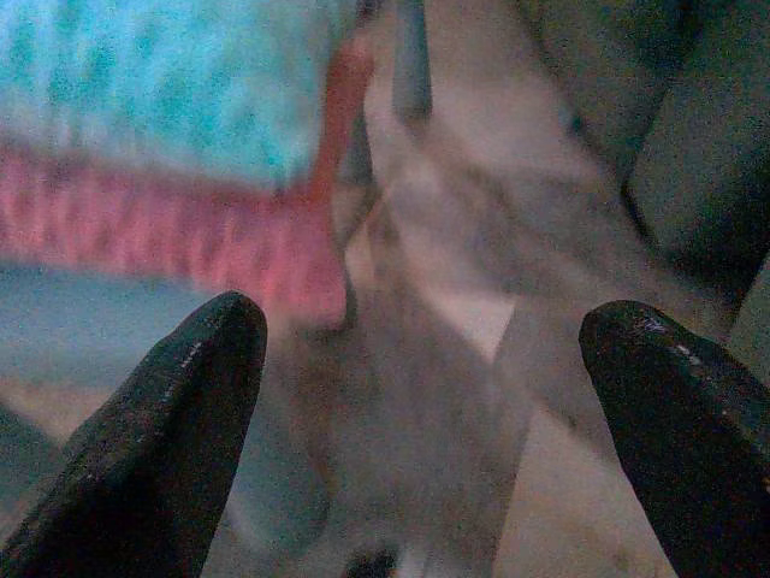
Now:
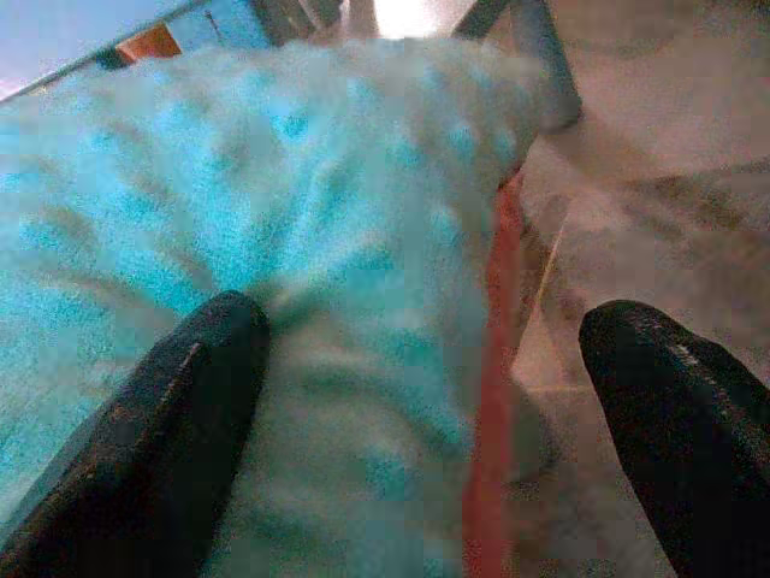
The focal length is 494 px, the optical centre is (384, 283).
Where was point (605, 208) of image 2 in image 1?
[430, 175]
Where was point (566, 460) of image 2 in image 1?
[363, 323]
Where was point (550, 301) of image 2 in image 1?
[375, 225]
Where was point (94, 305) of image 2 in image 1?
out of view
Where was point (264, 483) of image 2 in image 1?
out of view
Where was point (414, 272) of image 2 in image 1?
out of view
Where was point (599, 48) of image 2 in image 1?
[453, 70]
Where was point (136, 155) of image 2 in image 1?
out of view
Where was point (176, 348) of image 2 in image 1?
on the gripper
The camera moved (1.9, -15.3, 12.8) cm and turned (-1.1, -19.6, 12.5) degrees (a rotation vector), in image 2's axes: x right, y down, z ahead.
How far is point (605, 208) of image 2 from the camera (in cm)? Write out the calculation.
In image 1: (430, 175)
Lens distortion: small
With the camera's turn undone = (430, 175) rotated by (1.1, 19.6, -12.5) degrees = (583, 127)
Shift in y = 127 − 208 = -81 px
Pixels from centre = 127 − 283 = -156 px
Depth = (focal length × move down − pixels from centre × move ahead) / shift = (494 × (-15.3) − (-156) × 12.8) / (-81) = (-7558.2 − (-1996.8)) / (-81) = -5561.4 / (-81) = 68.7 cm
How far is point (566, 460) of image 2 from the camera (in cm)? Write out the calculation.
In image 1: (363, 323)
Lens distortion: small
With the camera's turn undone = (363, 323) rotated by (1.1, 19.6, -12.5) degrees = (544, 300)
Shift in y = 300 − 460 = -160 px
Pixels from centre = 300 − 283 = 17 px
Depth = (focal length × move down − pixels from centre × move ahead) / shift = (494 × (-15.3) − 17 × 12.8) / (-160) = (-7558.2 − 217.6) / (-160) = -7775.8 / (-160) = 48.6 cm
